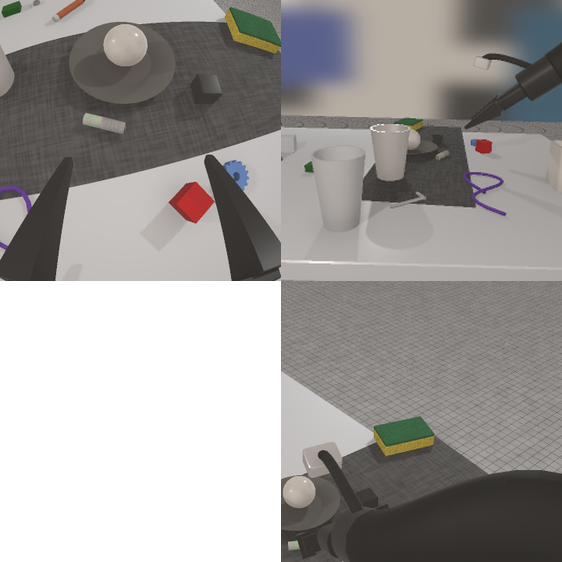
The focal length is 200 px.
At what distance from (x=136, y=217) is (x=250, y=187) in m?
0.16

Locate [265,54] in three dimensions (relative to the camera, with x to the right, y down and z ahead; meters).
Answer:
(0.251, -0.168, 0.317)

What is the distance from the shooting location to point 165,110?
0.833 feet

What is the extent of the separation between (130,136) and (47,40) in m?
0.21

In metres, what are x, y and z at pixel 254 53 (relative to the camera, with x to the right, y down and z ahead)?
(0.219, -0.163, 0.311)

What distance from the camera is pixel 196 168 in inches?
9.42

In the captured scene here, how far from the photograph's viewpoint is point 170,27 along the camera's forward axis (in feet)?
0.98

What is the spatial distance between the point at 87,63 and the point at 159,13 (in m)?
0.17

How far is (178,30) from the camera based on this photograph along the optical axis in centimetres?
29.8

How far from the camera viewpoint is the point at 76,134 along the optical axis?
0.760ft

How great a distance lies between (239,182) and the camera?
8.93 inches

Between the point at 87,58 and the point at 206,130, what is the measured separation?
0.19 metres

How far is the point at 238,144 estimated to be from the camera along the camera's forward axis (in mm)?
256

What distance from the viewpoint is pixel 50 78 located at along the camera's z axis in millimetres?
247

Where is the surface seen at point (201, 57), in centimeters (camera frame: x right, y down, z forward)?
(9.9, -13.1, 28.7)

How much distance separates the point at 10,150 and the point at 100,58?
0.18 m

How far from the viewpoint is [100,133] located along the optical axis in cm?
23.6
